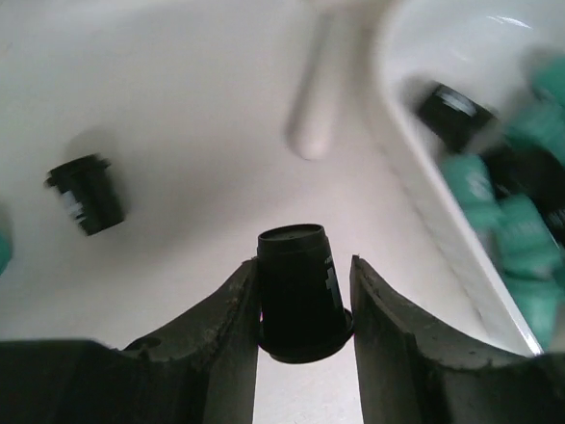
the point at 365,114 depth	25 centimeters.
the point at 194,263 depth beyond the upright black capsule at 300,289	11 centimeters.
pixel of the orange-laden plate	Orange-laden plate not visible.
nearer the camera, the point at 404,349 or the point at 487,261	The point at 404,349.
